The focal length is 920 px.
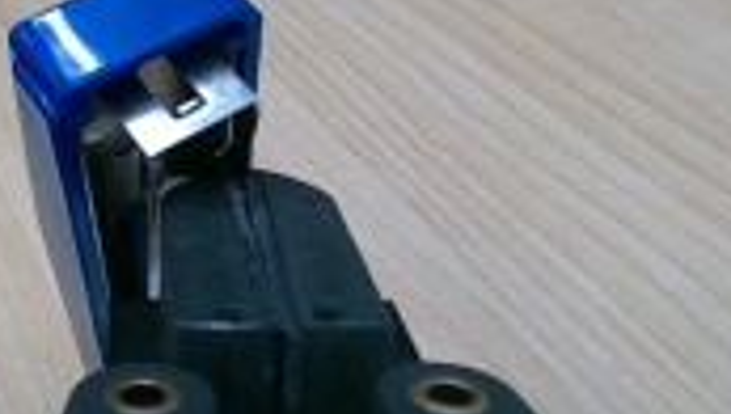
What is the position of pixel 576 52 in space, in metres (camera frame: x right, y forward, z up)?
(0.061, 0.297, 0.047)

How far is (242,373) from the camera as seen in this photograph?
0.080 meters

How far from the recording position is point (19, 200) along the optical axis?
261 mm

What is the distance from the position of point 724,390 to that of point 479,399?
6.06 inches

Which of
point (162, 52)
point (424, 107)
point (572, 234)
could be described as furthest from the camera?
point (424, 107)

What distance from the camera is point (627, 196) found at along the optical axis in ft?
0.830

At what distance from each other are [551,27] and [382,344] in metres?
0.243

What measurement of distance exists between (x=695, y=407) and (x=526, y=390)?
0.033 m

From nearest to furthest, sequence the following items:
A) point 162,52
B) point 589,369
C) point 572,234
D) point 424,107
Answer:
point 162,52
point 589,369
point 572,234
point 424,107

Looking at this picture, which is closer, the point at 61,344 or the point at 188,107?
the point at 188,107

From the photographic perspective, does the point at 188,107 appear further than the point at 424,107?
No

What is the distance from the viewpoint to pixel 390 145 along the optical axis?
0.271m

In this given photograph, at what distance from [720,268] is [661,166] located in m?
0.035

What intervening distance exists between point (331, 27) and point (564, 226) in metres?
0.113

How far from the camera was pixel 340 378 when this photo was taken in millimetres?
80

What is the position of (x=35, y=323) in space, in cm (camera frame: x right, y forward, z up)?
(-8.5, 22.8, -3.1)

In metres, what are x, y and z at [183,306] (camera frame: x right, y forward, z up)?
(-0.016, 0.080, -0.009)

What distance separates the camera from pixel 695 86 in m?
0.283

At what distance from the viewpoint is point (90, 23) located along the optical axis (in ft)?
0.312

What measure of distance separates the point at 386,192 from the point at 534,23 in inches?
3.46

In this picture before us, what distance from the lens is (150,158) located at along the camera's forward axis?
0.097m

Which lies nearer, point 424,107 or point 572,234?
point 572,234

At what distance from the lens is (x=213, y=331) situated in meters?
0.079
